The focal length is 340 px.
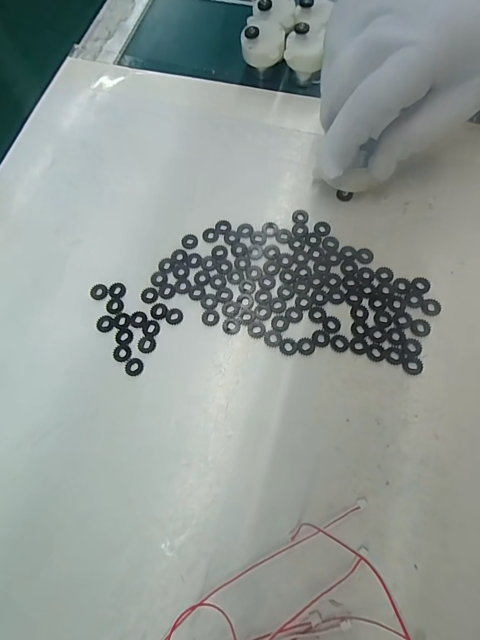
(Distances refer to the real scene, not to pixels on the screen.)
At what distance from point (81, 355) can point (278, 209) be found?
0.515 ft

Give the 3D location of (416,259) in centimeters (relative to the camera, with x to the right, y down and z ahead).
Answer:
(11.1, -3.8, 21.5)

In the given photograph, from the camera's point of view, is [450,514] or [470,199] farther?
[470,199]

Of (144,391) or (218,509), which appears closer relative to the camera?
(218,509)

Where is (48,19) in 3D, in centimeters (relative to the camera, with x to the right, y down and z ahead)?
(-72.4, -113.7, 129.9)

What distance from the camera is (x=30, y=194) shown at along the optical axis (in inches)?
9.59

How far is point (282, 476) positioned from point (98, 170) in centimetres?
23.7

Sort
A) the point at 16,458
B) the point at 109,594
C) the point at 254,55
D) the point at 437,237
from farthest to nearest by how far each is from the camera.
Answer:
1. the point at 254,55
2. the point at 437,237
3. the point at 16,458
4. the point at 109,594

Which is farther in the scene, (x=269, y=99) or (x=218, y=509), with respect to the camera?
(x=269, y=99)

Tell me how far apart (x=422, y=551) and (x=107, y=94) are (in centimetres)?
36.6

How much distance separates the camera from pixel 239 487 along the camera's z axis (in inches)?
7.05

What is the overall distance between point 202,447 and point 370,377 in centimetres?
10.2

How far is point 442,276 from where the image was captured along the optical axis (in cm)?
20.9

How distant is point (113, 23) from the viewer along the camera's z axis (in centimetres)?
30.0

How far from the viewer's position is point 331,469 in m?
0.18

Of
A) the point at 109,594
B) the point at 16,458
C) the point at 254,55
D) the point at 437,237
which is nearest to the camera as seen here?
the point at 109,594

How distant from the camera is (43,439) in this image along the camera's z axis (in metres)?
0.19

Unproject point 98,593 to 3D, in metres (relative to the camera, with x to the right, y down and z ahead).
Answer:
(-0.069, 0.134, 0.168)

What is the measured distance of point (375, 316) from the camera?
206mm

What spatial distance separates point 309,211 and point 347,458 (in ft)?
0.51

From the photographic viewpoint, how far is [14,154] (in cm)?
26.2

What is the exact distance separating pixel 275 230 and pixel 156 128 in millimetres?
127

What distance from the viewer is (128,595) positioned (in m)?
0.17
